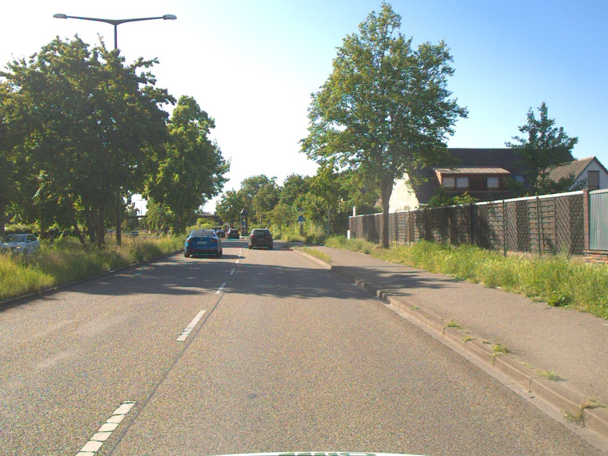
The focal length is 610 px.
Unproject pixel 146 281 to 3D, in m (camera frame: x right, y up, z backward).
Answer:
(-4.63, -1.49, -17.93)

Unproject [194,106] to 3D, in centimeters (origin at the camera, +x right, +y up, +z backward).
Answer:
(-1071, 1136, -6000)

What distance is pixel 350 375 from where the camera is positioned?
6.56 m

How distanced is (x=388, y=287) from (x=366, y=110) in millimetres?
16669

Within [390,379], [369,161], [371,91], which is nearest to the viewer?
[390,379]

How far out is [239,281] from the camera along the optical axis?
58.8 feet

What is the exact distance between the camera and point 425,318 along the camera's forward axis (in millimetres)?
10225

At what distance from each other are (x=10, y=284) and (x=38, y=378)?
283 inches

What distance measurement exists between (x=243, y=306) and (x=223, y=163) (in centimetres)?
6003

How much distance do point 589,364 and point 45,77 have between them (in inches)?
826

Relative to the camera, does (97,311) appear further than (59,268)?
No

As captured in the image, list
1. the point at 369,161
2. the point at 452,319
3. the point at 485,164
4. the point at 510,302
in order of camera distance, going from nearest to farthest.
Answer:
the point at 452,319 < the point at 510,302 < the point at 369,161 < the point at 485,164

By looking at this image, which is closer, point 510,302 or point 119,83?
point 510,302

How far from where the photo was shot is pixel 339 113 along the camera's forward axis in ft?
96.4

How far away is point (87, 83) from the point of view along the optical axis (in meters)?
26.2

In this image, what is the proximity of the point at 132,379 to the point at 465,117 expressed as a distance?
30.1 metres

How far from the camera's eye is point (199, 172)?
57945mm

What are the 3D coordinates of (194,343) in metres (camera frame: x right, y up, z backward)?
(-1.46, -1.46, -8.14)

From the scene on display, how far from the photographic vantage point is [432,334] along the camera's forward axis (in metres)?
9.21

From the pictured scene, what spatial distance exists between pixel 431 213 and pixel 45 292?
22.4 m

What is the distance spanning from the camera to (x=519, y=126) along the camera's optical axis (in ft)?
86.8

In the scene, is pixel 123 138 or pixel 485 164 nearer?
pixel 123 138

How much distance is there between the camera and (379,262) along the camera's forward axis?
2391cm
